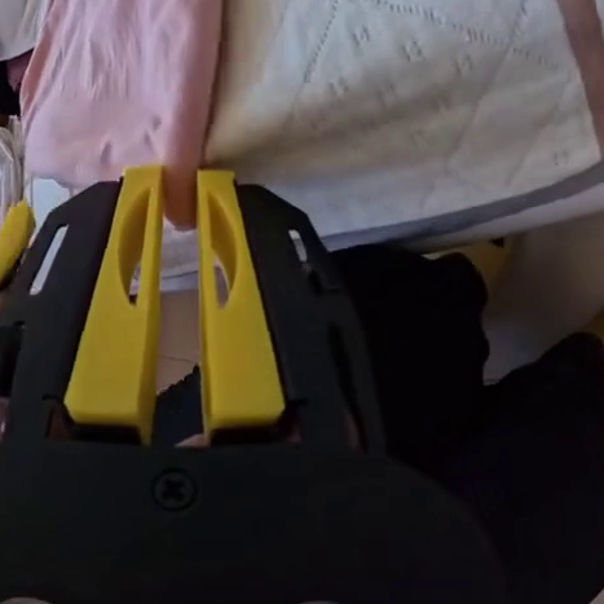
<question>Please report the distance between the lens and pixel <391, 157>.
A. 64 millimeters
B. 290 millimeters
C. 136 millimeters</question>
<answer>C. 136 millimeters</answer>
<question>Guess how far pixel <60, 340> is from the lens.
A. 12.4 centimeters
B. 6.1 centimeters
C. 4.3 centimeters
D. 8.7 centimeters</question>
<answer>B. 6.1 centimeters</answer>
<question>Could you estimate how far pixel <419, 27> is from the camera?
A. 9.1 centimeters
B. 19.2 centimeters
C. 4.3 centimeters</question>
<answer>A. 9.1 centimeters</answer>
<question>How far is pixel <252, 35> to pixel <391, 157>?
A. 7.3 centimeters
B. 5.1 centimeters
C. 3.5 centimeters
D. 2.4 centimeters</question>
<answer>A. 7.3 centimeters</answer>
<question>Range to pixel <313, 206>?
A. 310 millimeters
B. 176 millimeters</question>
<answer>B. 176 millimeters</answer>
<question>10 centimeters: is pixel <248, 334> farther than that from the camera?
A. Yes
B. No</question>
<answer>B. No</answer>
